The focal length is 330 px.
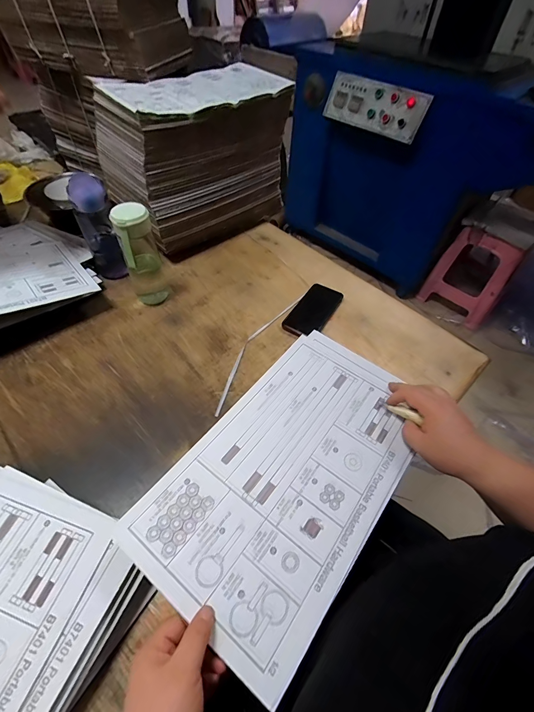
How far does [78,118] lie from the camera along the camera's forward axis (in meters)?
0.97

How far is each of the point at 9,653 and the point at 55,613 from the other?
4.6 centimetres

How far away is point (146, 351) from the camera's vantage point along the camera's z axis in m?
0.64

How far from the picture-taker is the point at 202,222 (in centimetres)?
83.0

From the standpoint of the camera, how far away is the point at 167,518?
0.37 meters

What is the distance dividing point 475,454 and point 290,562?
9.40 inches

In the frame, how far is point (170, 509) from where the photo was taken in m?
0.38

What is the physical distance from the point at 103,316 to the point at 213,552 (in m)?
0.55

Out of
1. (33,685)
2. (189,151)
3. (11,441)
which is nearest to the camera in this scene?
(33,685)

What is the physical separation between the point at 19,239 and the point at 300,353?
2.345 feet

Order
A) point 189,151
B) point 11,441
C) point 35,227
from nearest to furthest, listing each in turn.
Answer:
point 11,441 < point 189,151 < point 35,227

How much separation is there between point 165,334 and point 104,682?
0.51m

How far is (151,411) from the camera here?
563mm

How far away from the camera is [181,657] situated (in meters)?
0.28

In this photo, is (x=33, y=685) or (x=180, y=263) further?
(x=180, y=263)

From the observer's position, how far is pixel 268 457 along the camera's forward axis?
422 mm

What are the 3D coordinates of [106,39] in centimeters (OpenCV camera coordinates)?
(-35.9, -70.9, 73.5)

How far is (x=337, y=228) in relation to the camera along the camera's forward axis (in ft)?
6.57

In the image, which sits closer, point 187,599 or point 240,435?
point 187,599

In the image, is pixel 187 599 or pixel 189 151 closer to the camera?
pixel 187 599

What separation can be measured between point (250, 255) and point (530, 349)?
164.7cm

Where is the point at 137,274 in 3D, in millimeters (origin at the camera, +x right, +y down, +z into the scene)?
(-269, -170, 683)

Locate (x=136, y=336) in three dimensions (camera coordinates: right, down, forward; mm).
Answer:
(-265, -40, 667)
